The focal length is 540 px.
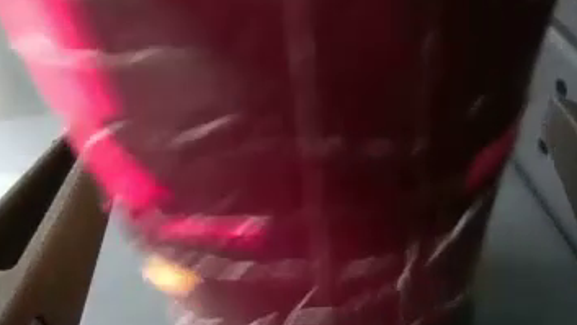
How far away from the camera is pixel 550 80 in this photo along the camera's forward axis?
0.177m

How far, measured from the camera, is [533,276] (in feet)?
0.574

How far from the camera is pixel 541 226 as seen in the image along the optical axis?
18.9cm

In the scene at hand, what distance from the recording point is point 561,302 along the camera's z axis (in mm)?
167

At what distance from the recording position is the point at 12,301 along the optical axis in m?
0.072

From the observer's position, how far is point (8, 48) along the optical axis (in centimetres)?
27.4

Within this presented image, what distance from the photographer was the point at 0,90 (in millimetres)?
254

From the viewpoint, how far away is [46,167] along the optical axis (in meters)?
0.094
